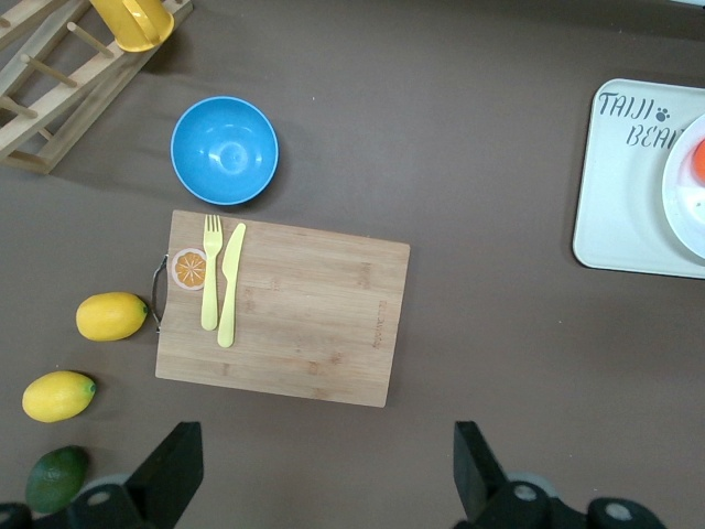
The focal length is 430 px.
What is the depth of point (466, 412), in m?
0.633
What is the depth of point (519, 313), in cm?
62.2
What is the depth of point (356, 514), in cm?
64.2
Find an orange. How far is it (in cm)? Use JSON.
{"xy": [190, 261], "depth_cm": 58.2}
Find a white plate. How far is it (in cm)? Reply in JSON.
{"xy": [684, 192], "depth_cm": 61.1}
